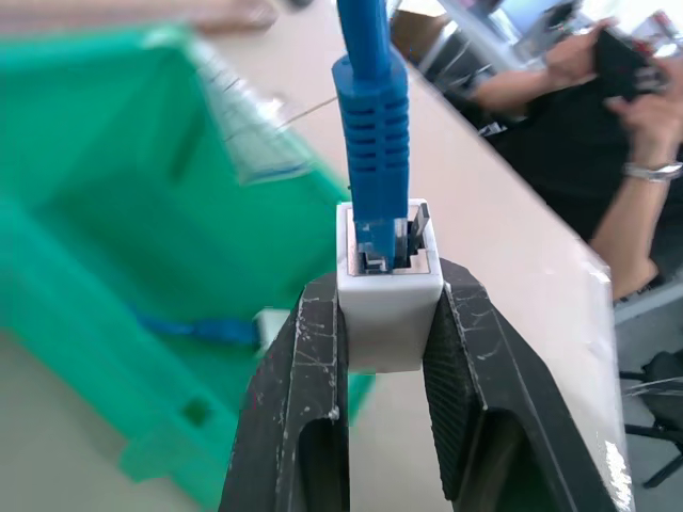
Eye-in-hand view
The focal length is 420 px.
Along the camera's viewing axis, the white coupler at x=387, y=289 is 2.9 inches out.
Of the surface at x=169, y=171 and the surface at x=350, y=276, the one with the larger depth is the surface at x=169, y=171.
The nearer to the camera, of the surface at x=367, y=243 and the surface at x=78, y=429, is the surface at x=367, y=243.
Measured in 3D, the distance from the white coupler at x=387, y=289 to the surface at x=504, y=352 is 0.8 inches.
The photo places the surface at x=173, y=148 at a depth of 8.6 inches.
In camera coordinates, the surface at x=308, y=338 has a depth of 2.7 inches.
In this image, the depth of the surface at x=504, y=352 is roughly 2.5 inches.
